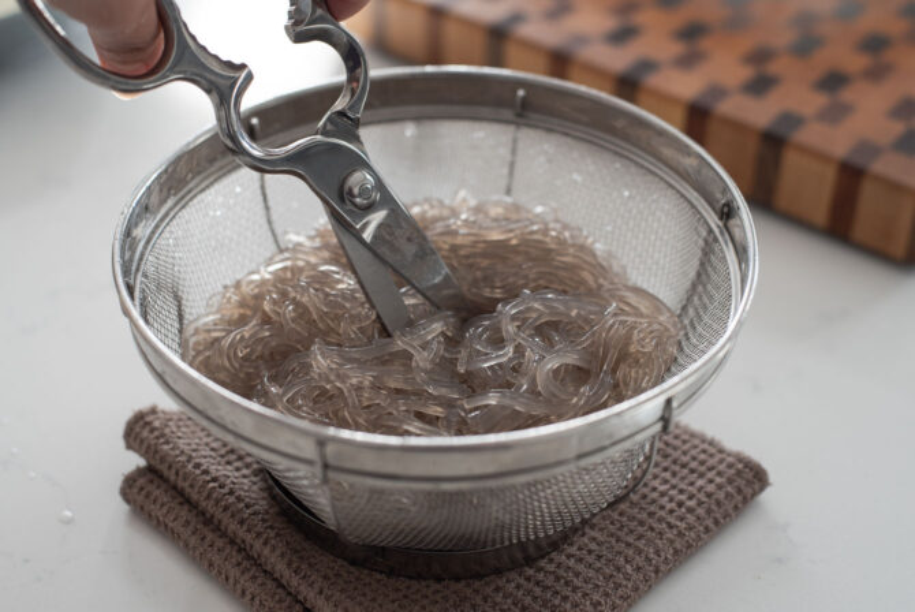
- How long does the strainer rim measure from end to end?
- 0.206 meters.
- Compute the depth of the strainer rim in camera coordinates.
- 0.506 meters.
